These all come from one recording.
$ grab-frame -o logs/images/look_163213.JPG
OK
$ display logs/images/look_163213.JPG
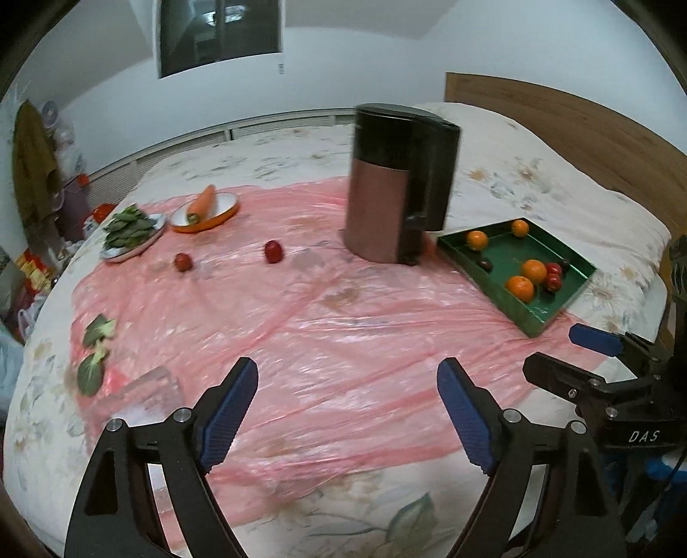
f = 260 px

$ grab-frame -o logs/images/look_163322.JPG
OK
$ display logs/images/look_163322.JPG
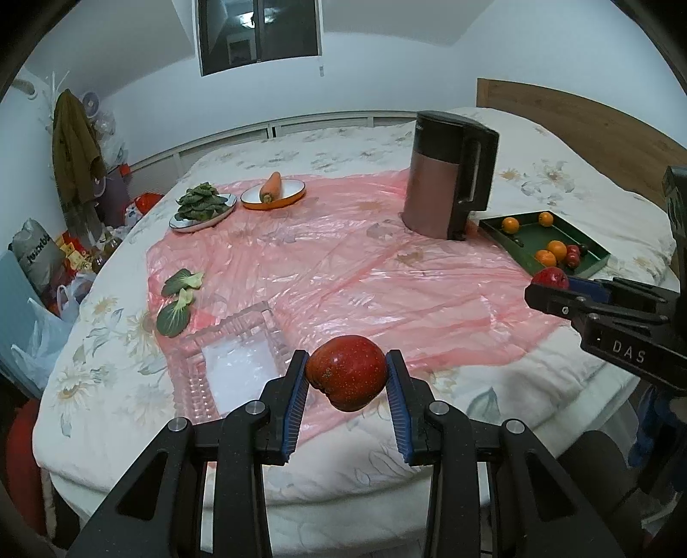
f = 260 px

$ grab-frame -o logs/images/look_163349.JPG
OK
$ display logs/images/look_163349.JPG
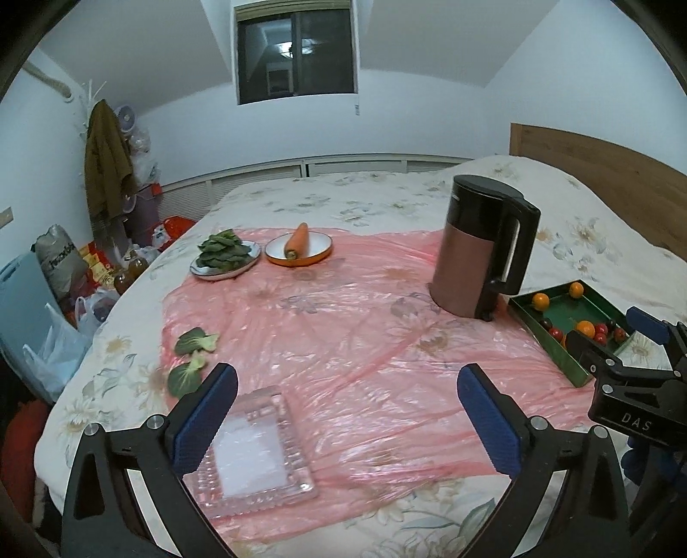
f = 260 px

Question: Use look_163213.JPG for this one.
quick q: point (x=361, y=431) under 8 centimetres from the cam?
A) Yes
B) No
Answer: B

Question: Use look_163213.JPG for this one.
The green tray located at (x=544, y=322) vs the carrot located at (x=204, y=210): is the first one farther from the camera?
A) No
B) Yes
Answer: A

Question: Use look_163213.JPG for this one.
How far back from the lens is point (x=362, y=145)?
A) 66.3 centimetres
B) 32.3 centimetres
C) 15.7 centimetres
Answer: B

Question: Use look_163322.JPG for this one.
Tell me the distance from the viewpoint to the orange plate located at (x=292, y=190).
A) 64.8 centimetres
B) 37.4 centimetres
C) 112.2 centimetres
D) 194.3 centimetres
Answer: A

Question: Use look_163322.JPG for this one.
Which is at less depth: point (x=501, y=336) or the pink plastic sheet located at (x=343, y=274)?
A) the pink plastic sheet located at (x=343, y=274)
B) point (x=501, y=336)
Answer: B

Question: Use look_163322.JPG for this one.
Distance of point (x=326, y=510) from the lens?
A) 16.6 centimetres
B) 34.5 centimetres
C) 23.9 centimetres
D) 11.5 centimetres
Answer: A

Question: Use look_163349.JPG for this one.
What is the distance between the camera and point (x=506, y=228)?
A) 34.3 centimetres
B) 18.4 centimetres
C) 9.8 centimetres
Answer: A

